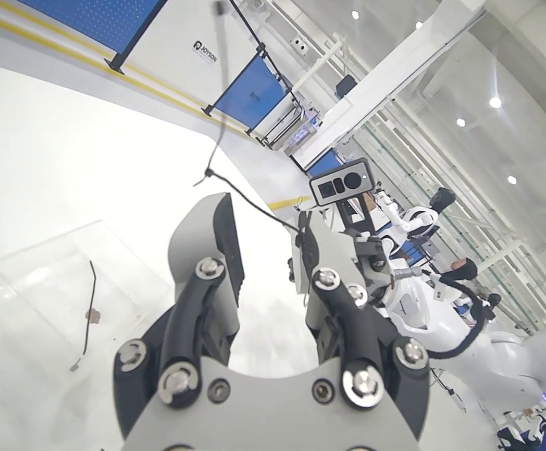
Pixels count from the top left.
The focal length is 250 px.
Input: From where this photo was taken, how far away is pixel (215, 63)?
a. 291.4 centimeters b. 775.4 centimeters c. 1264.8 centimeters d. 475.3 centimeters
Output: a
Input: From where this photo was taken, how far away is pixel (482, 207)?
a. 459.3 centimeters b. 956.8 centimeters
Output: a
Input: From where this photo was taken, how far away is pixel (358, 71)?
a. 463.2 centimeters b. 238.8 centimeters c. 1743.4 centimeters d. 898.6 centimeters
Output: a
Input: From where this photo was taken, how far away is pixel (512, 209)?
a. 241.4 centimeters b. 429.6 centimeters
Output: b
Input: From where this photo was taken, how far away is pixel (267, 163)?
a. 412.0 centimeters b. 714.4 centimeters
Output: a
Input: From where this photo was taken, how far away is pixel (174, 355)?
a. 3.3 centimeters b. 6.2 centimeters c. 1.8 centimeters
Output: b
